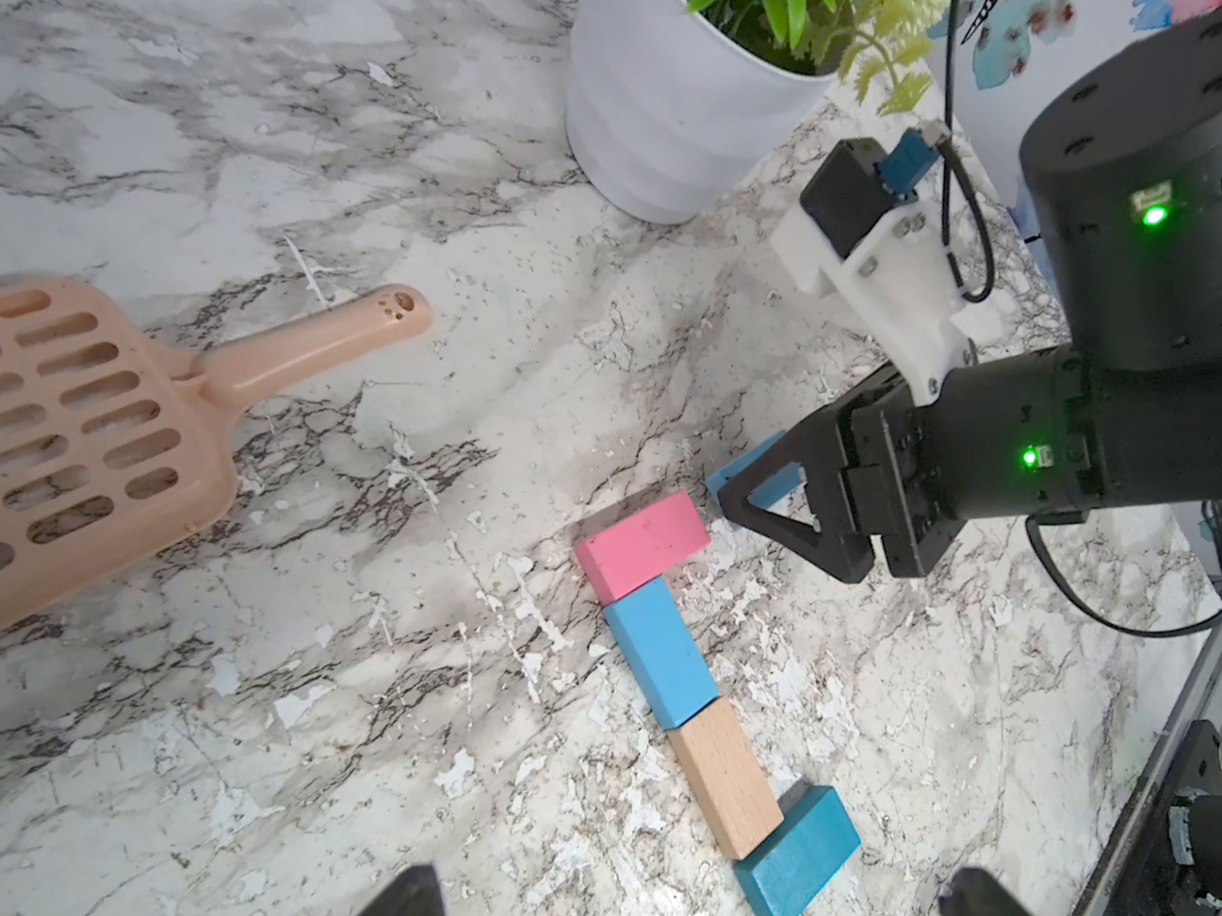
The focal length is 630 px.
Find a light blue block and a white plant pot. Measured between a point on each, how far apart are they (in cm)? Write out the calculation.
Light blue block: at (645, 621), depth ≈ 28.2 cm
White plant pot: at (683, 106), depth ≈ 28.8 cm
Difference in the image plane ≈ 21.9 cm
Depth difference = 28.8 - 28.2 = 0.6 cm
Straight-line distance = √(difference in the image plane² + depth difference²) = √(21.9² + 0.6²) = 21.9 cm
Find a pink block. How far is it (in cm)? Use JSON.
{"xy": [627, 554], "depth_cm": 28.7}
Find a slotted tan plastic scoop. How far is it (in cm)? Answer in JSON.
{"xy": [5, 444], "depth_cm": 18.8}
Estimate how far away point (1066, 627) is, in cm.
46.1
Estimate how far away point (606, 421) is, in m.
0.318
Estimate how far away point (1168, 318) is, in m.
0.149
